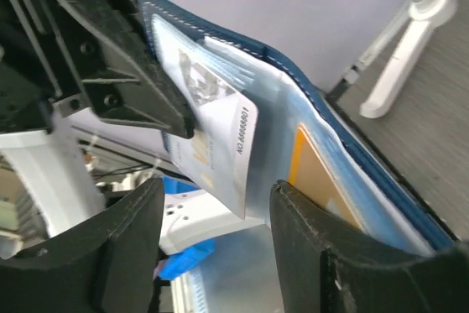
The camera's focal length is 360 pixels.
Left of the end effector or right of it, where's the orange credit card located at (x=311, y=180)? Right
